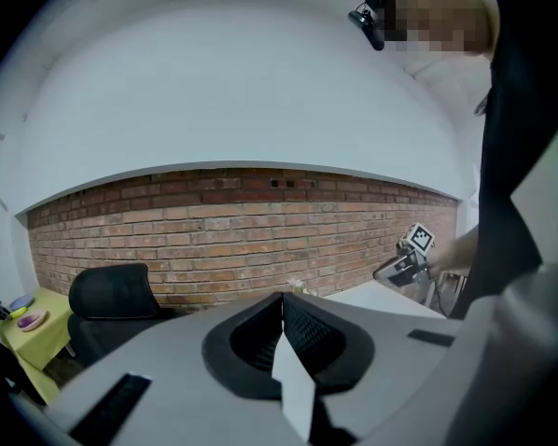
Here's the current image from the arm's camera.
Input: Judge whether the spot at column 155, row 287 lies more than 50 inches away from the camera.
Output: No.
Input: What distance separates the spot at column 338, row 132 from the camera in inches?
Output: 21.5 inches.
Input: 10 inches: is the spot at column 286, row 244 farther than that from the camera?
Output: Yes.
Input: how far away is the spot at column 174, row 323 from the camera in this shot
In inches, please.
Output: 2.1 inches.
Input: Camera-to-spot at column 305, row 254 range in inches?
Output: 27.7 inches.
Input: Camera distance of the spot at column 335, row 319 in inches?
Output: 2.5 inches.
Input: How far is the spot at column 246, row 115 from where the picture was taken in inches?
Output: 17.5 inches.
